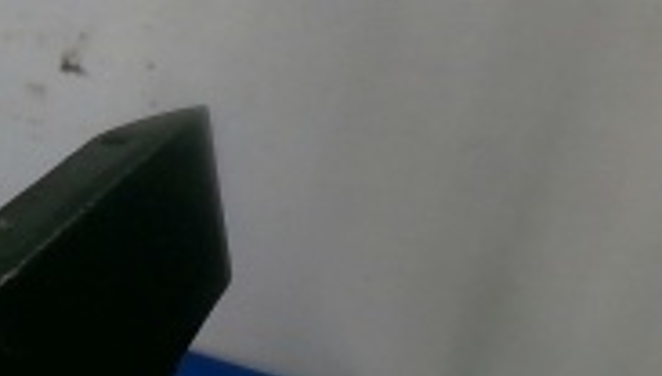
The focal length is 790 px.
Estimate the camera's range to point (x=338, y=301). Use cm. -> 25.0 cm.
Estimate the camera's range to point (x=175, y=294). Use cm. -> 9.0 cm.
Estimate the camera's range to point (x=309, y=178). Use cm. -> 24.2 cm.
Estimate the camera's range to point (x=417, y=305). Use cm. -> 24.4 cm.
